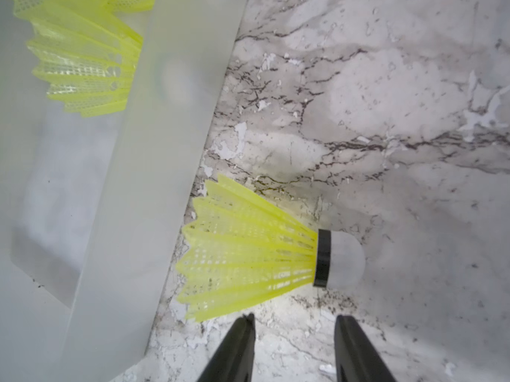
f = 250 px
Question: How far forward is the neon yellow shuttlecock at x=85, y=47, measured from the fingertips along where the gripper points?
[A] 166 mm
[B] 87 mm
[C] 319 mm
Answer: [B] 87 mm

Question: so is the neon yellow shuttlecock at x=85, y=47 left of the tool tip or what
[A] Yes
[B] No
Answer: [A] Yes

